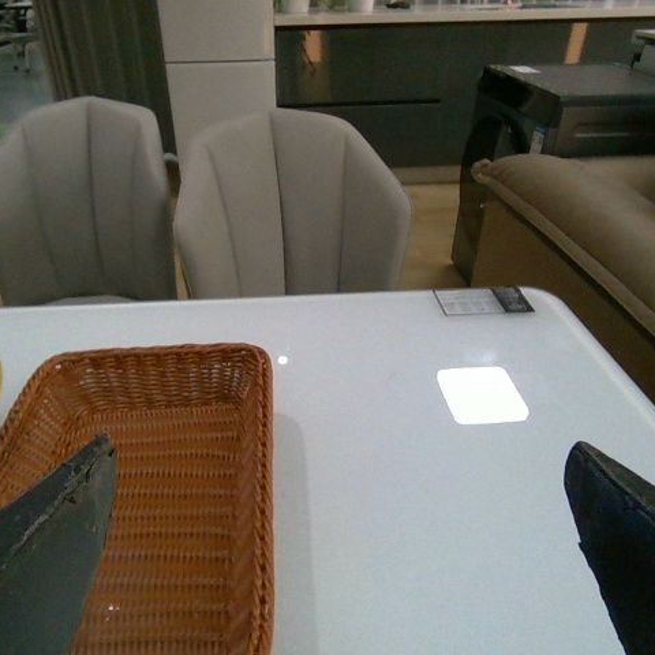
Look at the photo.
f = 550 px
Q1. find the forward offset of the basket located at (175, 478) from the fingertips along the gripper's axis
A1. approximately 11.7 inches

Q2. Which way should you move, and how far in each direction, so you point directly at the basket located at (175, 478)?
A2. left: 4.8 inches, down: 11.9 inches

